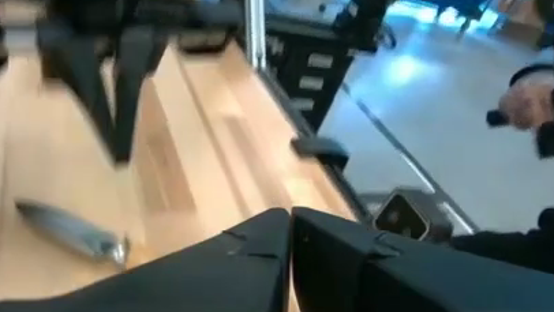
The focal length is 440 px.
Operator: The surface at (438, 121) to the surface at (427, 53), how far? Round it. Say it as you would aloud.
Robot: One hundred forty-one centimetres.
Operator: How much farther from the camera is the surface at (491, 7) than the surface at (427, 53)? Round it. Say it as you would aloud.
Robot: Ninety-two centimetres.
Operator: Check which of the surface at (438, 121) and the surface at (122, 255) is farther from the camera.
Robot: The surface at (438, 121).
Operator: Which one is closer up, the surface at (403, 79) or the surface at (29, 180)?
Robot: The surface at (29, 180).
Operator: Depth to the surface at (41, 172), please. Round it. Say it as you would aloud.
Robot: Thirty-one centimetres.
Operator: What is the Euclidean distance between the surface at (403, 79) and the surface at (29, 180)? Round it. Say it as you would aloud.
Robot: Three hundred thirty centimetres.
